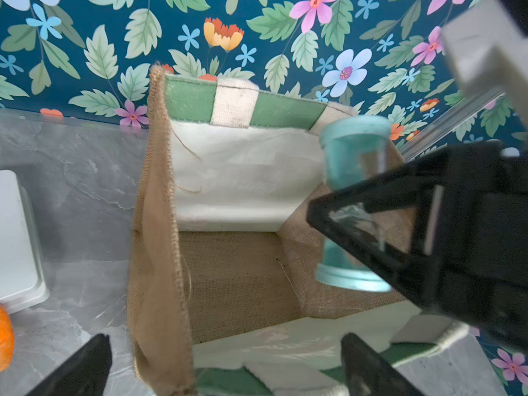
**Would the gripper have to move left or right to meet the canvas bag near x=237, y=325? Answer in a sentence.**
To center on the canvas bag near x=237, y=325, the arm must translate right.

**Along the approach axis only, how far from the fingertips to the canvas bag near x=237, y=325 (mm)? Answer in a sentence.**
Along the gripper's pointing direction, the canvas bag near x=237, y=325 lies ahead of the fingertips by 166 mm.

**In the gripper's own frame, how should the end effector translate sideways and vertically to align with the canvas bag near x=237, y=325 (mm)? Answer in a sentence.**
It's 11 mm to the right and 195 mm down in the gripper's frame.

